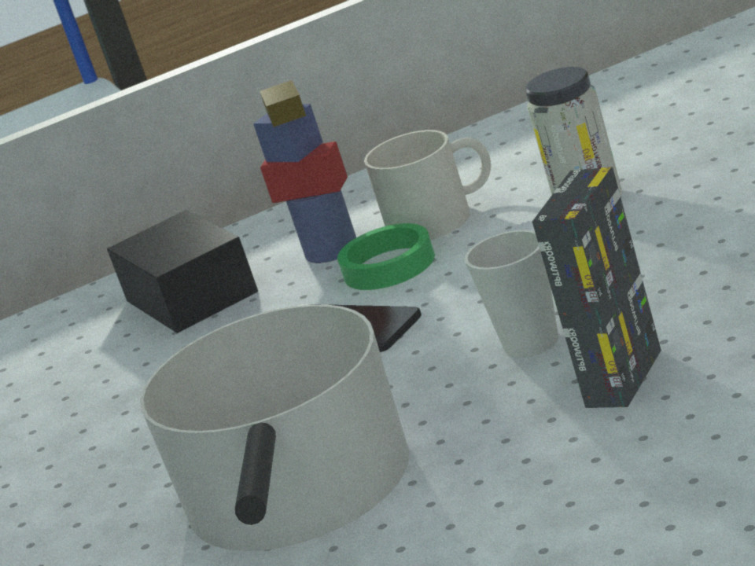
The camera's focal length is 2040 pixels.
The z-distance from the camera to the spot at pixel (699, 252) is 188 cm.
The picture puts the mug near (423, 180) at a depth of 206 cm.
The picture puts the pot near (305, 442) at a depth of 159 cm.
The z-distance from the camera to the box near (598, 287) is 163 cm.
